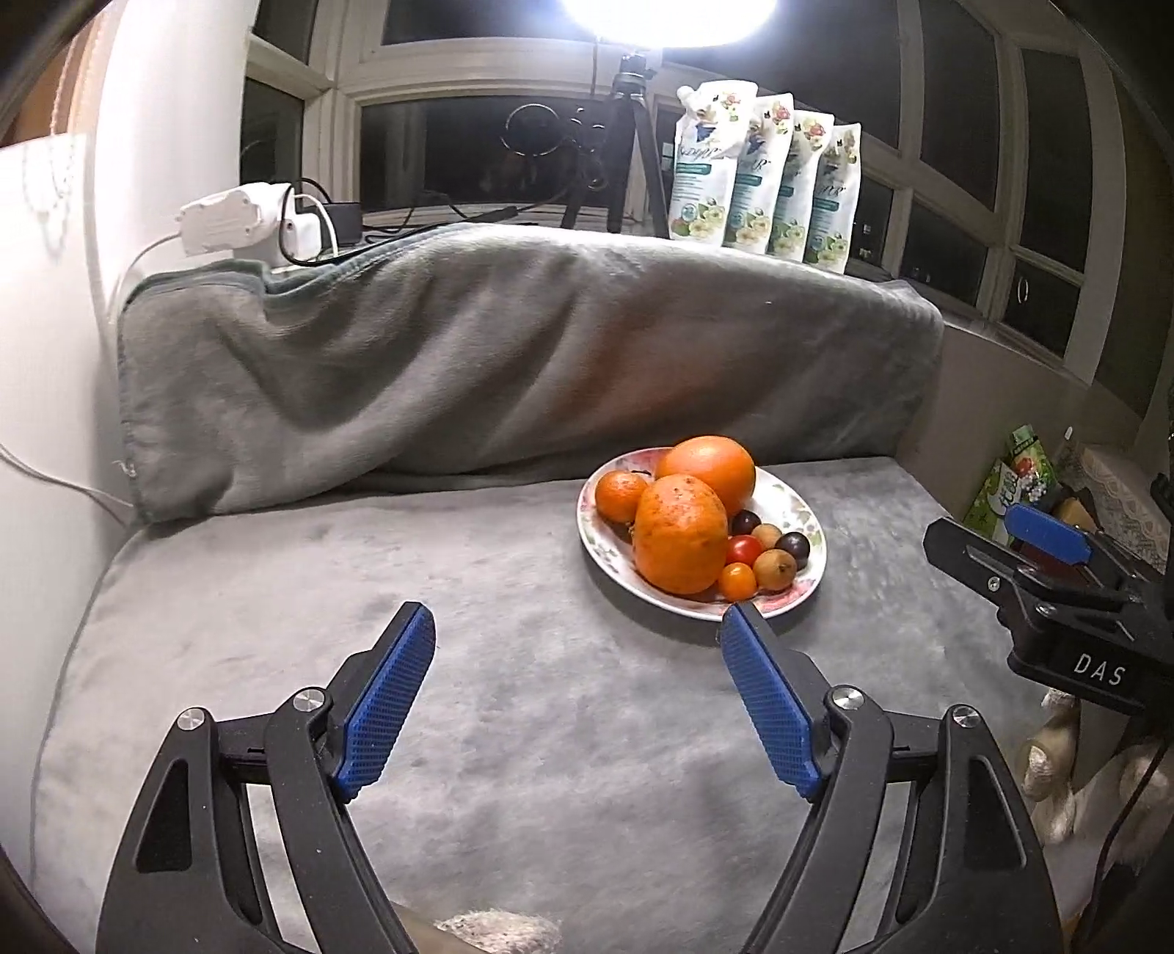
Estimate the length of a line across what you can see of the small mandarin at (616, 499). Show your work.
Actual size ≈ 3.7 cm
Edges: (607, 521), (629, 471)
Size in the image = √((629 − 607)² + (521 − 471)²) = 55 px
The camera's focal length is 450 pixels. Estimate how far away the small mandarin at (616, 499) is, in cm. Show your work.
Distance = focal length × actual size ÷ size in the image = 450 × 3.7 ÷ 55 = 30.3 cm
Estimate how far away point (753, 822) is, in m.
0.16
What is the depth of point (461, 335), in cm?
29.7
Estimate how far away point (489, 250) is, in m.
0.28
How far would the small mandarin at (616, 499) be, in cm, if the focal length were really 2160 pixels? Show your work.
Distance = focal length × actual size ÷ size in the image = 2160 × 3.7 ÷ 55 = 145.3 cm
